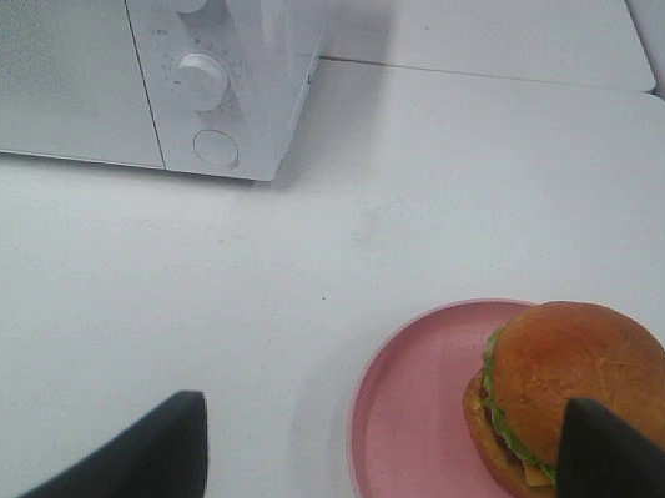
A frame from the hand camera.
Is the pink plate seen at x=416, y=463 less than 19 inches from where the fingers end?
yes
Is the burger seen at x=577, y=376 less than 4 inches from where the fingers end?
no
